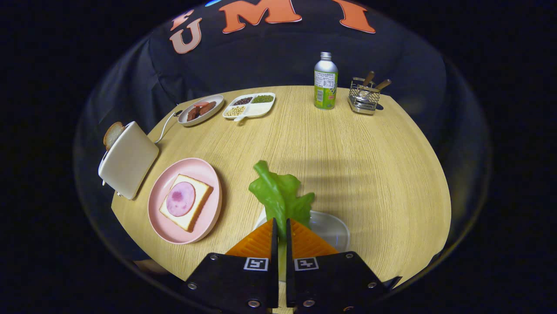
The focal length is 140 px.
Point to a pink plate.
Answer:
[160, 218]

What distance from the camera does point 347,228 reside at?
16.5cm

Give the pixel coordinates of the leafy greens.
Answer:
[279, 193]

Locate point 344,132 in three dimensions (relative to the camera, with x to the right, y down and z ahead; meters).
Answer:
(0.142, -0.079, 0.298)

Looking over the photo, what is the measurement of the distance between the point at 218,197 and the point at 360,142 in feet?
0.998

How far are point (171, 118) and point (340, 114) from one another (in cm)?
74.4

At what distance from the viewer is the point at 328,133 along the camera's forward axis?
302mm

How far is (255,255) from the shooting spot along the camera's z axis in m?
0.076

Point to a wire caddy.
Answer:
(364,97)

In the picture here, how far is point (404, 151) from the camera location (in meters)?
0.242

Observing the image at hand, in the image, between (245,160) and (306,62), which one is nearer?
(245,160)

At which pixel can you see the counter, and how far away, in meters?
(369, 174), 0.228 meters

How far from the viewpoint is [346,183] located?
22.6 centimetres

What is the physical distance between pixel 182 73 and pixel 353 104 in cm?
107.3

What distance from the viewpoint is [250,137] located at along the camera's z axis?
0.329 m

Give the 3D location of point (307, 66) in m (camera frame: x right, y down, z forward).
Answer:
(0.105, -0.470, 0.470)

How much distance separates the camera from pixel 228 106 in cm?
42.3

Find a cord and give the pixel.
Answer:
(164, 128)

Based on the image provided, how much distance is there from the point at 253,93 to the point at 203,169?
366 millimetres

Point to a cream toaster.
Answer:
(128, 159)

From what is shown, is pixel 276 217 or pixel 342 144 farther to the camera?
pixel 342 144

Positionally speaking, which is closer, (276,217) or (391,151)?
(276,217)

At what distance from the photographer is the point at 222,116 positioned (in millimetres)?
416
